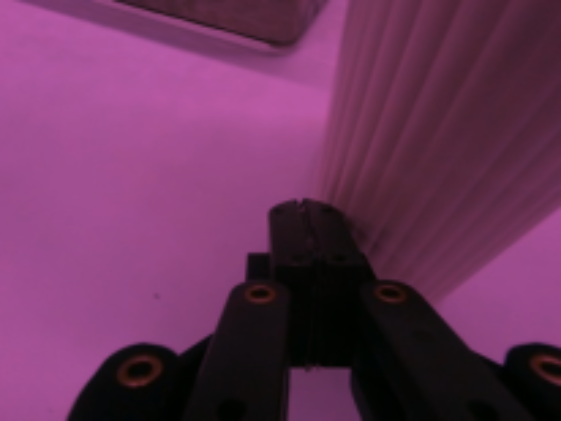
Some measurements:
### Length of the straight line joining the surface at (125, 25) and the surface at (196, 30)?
~0.043 m

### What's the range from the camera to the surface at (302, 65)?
~0.204 m

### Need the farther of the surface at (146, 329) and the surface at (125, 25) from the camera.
The surface at (125, 25)

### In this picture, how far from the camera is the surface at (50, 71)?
~0.196 m

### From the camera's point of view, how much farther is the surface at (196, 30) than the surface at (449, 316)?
~0.078 m

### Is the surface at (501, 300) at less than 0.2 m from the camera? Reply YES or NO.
YES

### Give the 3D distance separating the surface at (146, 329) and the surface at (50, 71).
~0.152 m

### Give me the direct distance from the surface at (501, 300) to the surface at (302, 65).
~0.145 m

